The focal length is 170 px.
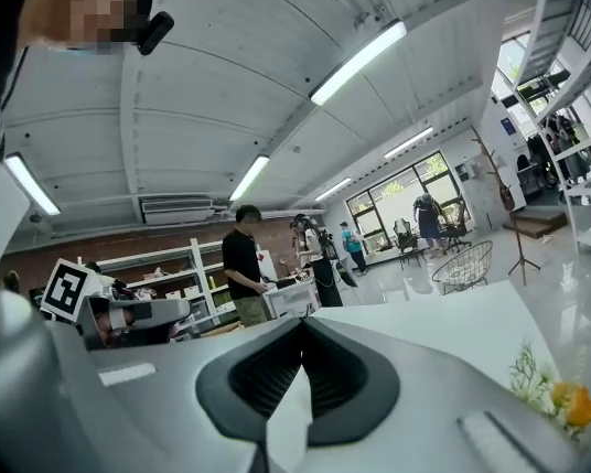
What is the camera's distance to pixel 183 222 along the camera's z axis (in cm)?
343.3

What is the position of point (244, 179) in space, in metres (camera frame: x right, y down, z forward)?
(-0.836, -0.931, 2.591)

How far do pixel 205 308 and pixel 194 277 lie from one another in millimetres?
814

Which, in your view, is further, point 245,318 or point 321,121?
point 321,121

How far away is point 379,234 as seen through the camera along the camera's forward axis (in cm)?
445.6

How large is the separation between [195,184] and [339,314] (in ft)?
10.53

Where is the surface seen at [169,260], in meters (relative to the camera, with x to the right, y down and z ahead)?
(-2.670, 0.502, 3.063)

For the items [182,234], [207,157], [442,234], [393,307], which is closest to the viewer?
[393,307]

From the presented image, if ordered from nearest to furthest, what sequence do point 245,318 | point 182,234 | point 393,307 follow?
point 393,307, point 245,318, point 182,234

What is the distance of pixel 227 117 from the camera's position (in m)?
1.78

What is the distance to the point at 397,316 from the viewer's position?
468 millimetres

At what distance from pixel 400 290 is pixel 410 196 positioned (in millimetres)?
2775

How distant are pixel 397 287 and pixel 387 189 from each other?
2.87 meters

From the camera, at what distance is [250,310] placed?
1488 millimetres

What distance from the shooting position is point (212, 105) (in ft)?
5.03

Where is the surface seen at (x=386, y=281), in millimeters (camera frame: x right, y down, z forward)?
(1915, 957, 3176)

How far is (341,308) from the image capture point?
76.4 cm

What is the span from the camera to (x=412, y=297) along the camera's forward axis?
209.4 cm

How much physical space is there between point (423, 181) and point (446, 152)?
0.96 m

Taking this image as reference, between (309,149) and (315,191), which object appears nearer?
(309,149)

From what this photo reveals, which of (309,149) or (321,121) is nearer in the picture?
(321,121)

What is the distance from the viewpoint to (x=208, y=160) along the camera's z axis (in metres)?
2.37

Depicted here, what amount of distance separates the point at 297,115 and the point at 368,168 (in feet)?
9.96
